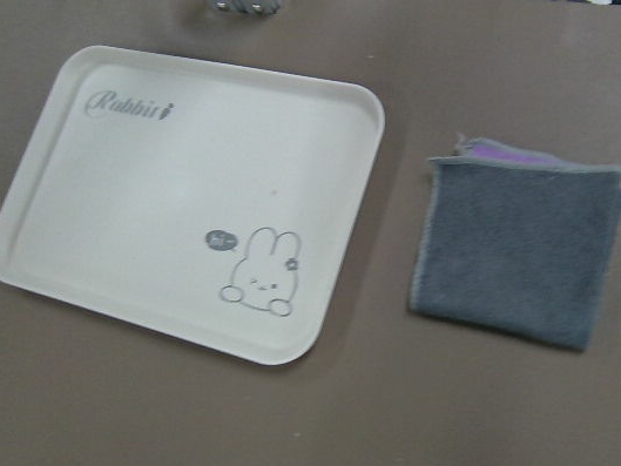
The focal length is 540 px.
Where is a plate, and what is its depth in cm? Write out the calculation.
Position in the image: (181, 204)
Edge pixels: (142, 326), (225, 65)
Span in pixels = √((225 - 142)² + (326 - 65)²) = 274 px
Physical span ≈ 22.6 cm
Depth = focal length × physical span / span in pixels = 540 × 22.6 / 274 = 44.5 cm
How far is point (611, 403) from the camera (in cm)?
34.6
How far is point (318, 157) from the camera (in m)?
0.425
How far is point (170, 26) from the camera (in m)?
0.487
